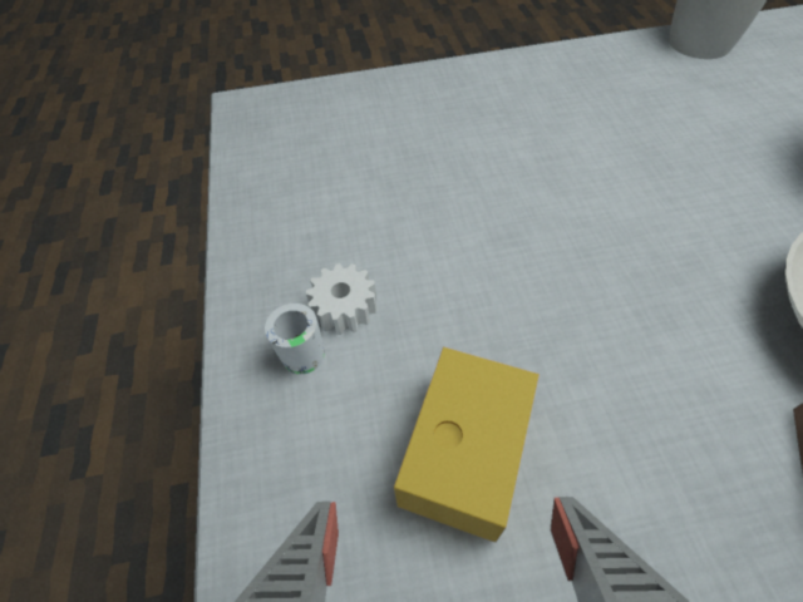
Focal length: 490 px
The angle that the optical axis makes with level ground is 55 deg.
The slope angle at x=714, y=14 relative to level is 85 deg.
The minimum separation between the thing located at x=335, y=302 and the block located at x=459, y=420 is 6 centimeters.
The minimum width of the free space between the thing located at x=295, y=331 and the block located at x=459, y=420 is 7 centimeters.
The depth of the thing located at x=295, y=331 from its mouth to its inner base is 3 centimeters.
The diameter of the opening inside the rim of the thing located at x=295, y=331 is 2 centimeters.
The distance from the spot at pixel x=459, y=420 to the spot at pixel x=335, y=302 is 12 centimeters.
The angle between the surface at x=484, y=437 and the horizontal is 0 deg.
